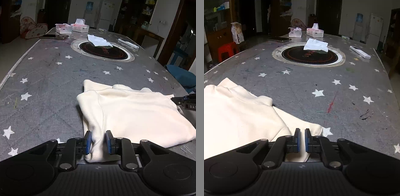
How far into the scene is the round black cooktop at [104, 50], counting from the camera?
51.0 centimetres

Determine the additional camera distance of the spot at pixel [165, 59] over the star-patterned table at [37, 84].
201.5 centimetres

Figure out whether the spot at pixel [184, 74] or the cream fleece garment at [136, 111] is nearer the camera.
the cream fleece garment at [136, 111]

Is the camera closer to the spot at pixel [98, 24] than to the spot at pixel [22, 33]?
nope

